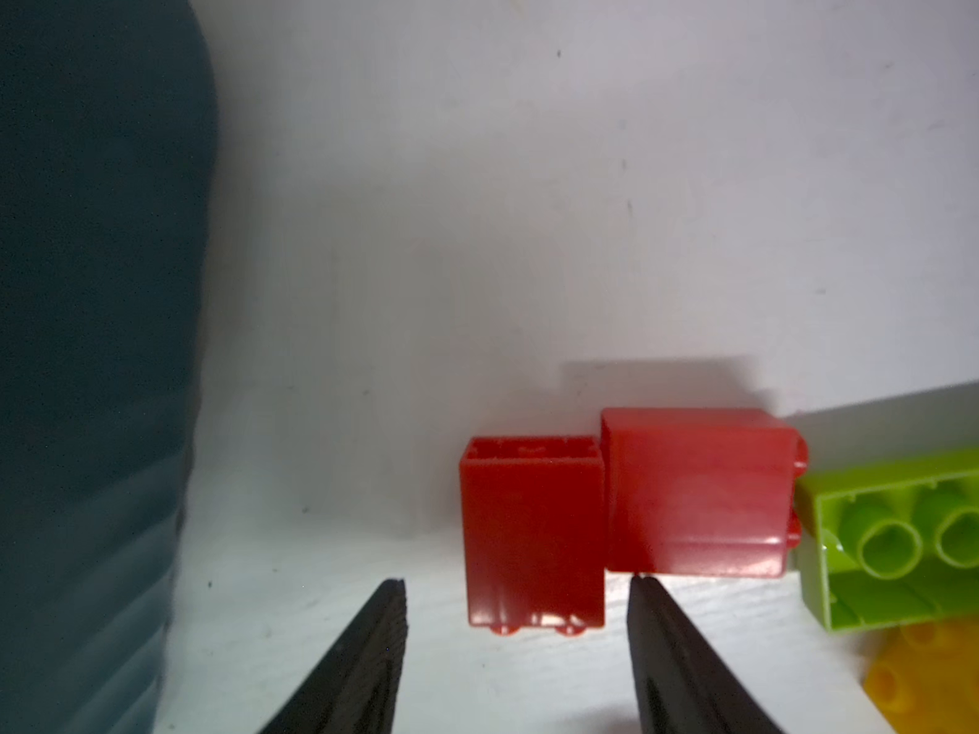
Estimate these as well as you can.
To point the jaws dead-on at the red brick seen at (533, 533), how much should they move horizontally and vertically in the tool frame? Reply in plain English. Move 3 mm right and 16 mm up.
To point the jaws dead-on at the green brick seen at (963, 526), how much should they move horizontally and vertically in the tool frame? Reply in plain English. Move 98 mm right and 17 mm up.
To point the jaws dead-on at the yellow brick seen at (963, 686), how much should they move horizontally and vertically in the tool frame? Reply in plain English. Move 92 mm right and 6 mm down.
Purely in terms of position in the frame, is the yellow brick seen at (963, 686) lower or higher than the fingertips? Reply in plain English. The yellow brick seen at (963, 686) is lower in the frame.
